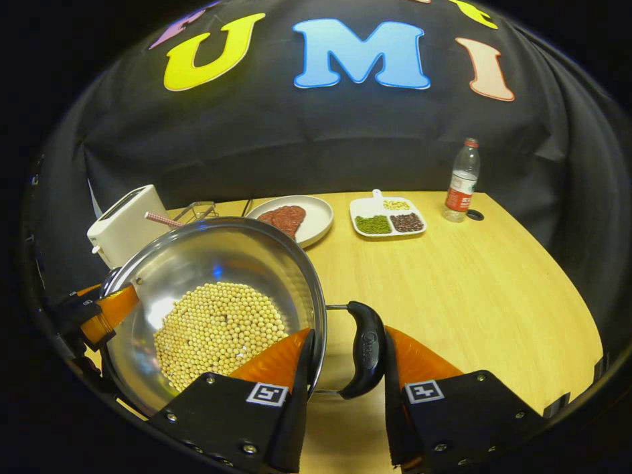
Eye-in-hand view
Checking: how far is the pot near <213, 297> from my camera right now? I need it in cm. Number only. 22.9
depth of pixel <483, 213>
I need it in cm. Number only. 44.4
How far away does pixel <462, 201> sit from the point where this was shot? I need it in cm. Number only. 39.0
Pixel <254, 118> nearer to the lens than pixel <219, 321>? no
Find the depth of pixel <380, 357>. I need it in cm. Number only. 9.6
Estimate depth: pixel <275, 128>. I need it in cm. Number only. 48.7
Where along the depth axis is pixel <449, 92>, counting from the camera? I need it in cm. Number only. 35.6
